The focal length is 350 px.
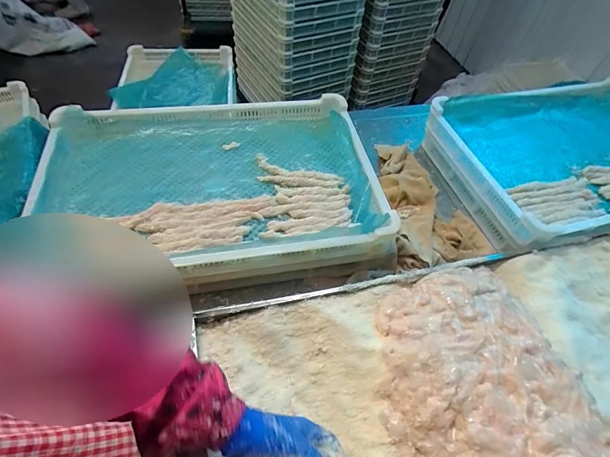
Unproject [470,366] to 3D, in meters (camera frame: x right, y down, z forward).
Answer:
(0.211, 0.176, 0.445)

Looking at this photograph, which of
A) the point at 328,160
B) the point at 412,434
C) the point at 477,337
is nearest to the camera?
the point at 412,434

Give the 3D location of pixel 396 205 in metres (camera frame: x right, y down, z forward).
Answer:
(0.193, -0.048, 0.737)

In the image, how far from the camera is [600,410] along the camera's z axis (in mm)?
441

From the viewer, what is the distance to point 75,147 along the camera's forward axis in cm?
69.1

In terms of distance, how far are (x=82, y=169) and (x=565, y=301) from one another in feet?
2.911

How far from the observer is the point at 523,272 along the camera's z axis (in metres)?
0.600

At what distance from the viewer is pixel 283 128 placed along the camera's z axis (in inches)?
31.00

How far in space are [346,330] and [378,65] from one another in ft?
5.229

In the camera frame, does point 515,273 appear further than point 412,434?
Yes

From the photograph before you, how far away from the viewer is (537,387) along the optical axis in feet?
1.424

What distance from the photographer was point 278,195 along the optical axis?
2.135 ft

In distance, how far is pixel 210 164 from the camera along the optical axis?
0.703 metres

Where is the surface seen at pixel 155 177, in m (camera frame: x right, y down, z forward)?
(-0.290, -0.099, 0.674)

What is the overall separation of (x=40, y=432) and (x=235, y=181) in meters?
0.508

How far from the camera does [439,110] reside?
75.9 centimetres

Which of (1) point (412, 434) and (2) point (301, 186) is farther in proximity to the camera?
(2) point (301, 186)

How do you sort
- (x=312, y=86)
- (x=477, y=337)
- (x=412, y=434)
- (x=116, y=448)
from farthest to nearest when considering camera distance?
1. (x=312, y=86)
2. (x=477, y=337)
3. (x=412, y=434)
4. (x=116, y=448)

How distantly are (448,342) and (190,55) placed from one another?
1.526 meters

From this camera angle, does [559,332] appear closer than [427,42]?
Yes

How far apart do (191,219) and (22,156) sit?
0.739m

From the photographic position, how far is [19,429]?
21.8 centimetres

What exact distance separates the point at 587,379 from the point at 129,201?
0.770m
